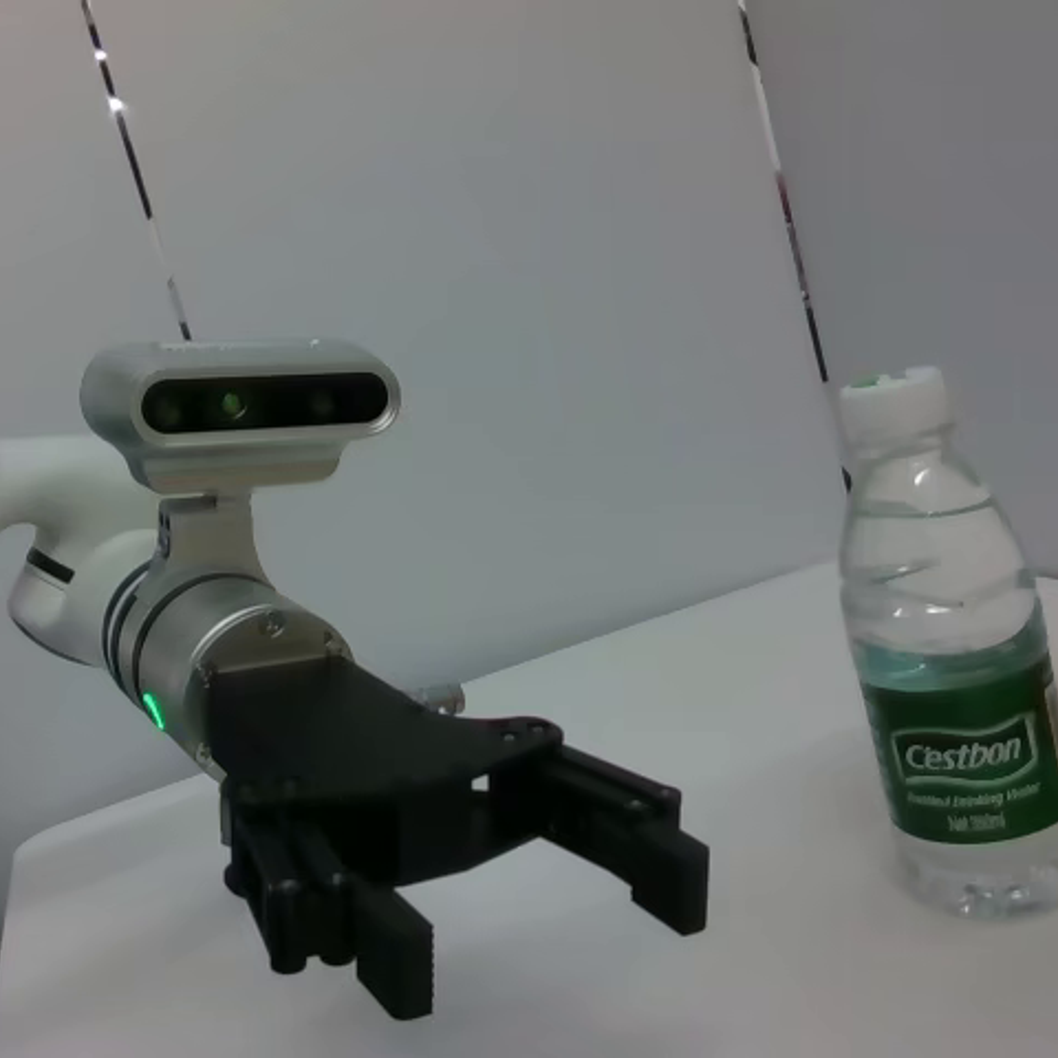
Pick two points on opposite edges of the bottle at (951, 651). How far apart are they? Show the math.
True size: about 18.0 cm
Edges: (887, 377), (1013, 913)
Apparent size = sqrt((1013 - 887)^2 + (913 - 377)^2) = 551 px
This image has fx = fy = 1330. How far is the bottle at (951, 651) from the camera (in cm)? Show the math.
Depth = focal length * true size / apparent size = 1330 * 18.0 / 551 = 43.4 cm
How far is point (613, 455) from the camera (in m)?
0.90
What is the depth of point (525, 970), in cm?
49.7
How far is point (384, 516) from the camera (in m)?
0.87
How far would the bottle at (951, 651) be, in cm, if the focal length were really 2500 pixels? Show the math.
Depth = focal length * true size / apparent size = 2500 * 18.0 / 551 = 81.7 cm
